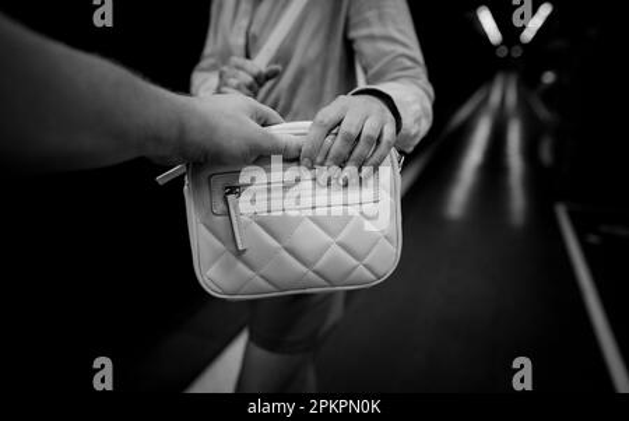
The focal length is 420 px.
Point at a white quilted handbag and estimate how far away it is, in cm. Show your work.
Pixel: (291, 227)
Endpoints: (190, 227), (400, 227)
Apparent size = 400 - 190 = 210 px
Actual size ≈ 22.0 cm
Distance from the camera = focal length · actual size / apparent size = 420 · 22.0 / 210 = 44.0 cm
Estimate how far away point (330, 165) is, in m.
0.406
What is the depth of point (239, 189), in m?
0.418
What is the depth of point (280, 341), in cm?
64.5
